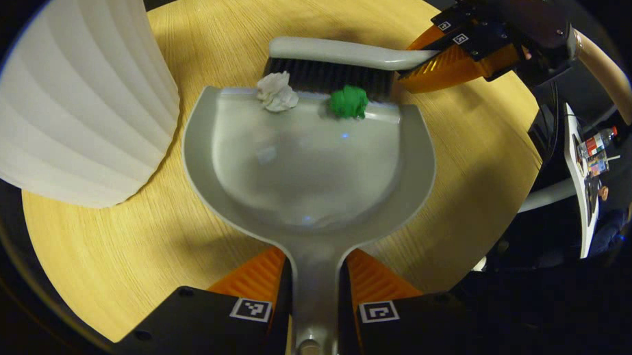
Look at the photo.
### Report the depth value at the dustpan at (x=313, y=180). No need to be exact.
Approximately 7 inches.

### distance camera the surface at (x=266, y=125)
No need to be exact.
Approximately 7 inches.

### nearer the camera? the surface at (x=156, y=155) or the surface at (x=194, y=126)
The surface at (x=194, y=126).

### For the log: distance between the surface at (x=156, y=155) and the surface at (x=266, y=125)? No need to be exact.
Approximately 4 inches.

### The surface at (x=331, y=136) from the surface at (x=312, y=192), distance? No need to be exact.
Approximately 2 inches.

